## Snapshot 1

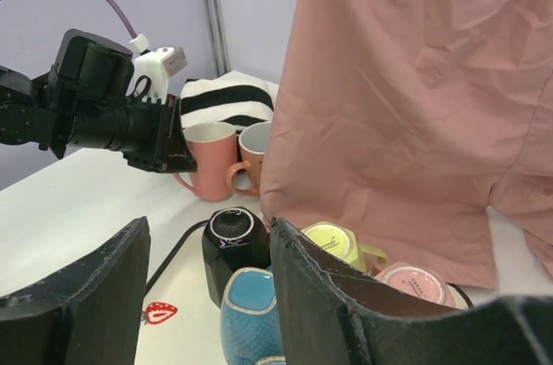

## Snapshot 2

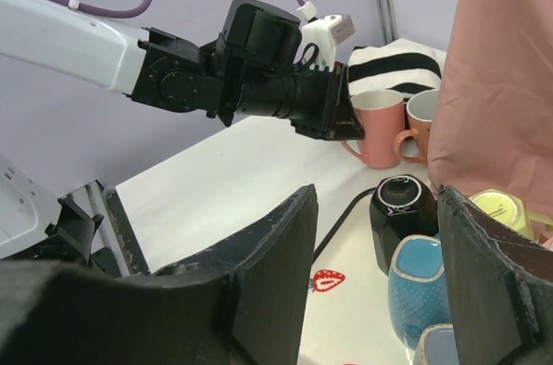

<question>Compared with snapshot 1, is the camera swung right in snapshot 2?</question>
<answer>No.</answer>
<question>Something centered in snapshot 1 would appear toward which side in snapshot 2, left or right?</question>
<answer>Right.</answer>
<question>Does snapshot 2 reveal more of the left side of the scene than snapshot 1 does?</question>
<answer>Yes.</answer>
